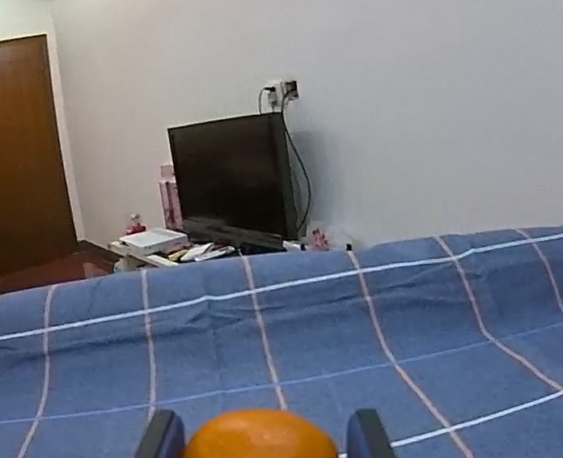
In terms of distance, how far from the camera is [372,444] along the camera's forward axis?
98 millimetres

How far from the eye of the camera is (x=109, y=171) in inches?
134.73

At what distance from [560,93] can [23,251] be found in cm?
419.7

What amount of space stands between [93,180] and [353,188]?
2801 millimetres

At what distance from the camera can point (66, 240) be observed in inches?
166.74

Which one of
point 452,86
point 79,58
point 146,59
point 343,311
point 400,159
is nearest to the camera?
point 343,311

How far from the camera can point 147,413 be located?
1.020 feet

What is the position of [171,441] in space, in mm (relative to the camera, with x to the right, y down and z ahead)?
(-24, 46, 99)

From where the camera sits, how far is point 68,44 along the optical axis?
144.85 inches

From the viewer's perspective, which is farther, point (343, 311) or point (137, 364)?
point (343, 311)

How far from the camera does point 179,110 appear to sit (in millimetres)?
2437

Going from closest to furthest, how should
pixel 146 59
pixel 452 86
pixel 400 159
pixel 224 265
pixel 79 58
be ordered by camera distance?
pixel 224 265 → pixel 452 86 → pixel 400 159 → pixel 146 59 → pixel 79 58

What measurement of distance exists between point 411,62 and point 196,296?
1144 mm

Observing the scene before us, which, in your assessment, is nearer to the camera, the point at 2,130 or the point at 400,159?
the point at 400,159

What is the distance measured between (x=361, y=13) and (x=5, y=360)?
1.38 m

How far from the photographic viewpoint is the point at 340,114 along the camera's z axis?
1579mm

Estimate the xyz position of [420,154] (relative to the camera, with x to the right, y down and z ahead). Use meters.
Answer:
(0.393, -0.219, 1.362)

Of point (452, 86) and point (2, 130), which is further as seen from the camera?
point (2, 130)

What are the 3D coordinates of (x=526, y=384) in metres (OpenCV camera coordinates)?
(0.166, 0.099, 0.292)

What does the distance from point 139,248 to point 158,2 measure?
1304mm

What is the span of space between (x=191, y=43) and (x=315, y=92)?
2.875ft

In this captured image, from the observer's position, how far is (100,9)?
299.5 cm

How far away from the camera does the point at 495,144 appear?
1.16 m
